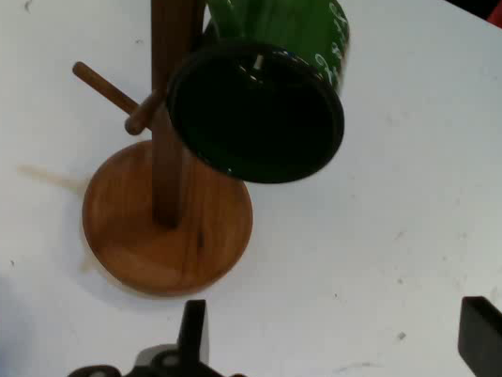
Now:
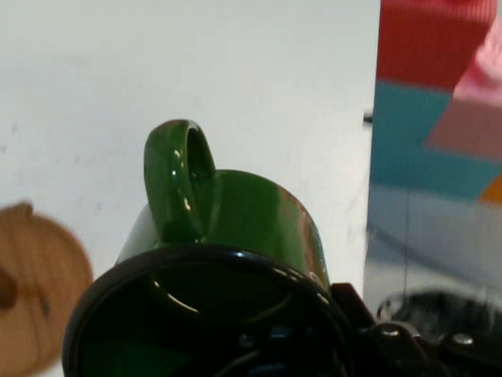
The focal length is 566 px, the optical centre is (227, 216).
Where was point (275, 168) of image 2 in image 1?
[440, 208]
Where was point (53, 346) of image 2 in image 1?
[196, 278]
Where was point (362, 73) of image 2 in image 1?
out of view
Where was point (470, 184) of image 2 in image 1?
out of view
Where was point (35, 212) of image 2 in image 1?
hidden
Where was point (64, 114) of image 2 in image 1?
hidden
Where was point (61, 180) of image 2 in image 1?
hidden
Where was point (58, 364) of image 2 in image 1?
[195, 293]
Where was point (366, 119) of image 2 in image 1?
out of view
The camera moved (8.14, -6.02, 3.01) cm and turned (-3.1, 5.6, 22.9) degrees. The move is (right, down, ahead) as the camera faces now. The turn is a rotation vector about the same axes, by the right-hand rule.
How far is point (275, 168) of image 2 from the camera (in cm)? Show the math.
Match in image 1: (440, 208)
Lens distortion: small
Corrected for the turn = (440, 208) rotated by (3.1, -5.6, -22.9) degrees = (356, 109)
Disparity in x = 356 - 275 = 81 px
Pixels from centre = 356 - 227 = 129 px
Depth = (focal length * move right - pixels from centre * move ahead) / disparity = (566 * 8.14 - 129 * 3.01) / 81 = (4607.24 - 388.29) / 81 = 4218.95 / 81 = 52.1 cm
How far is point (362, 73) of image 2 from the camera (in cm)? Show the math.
Match in image 1: out of view, so can't triangulate
Depth ~ 58.3 cm
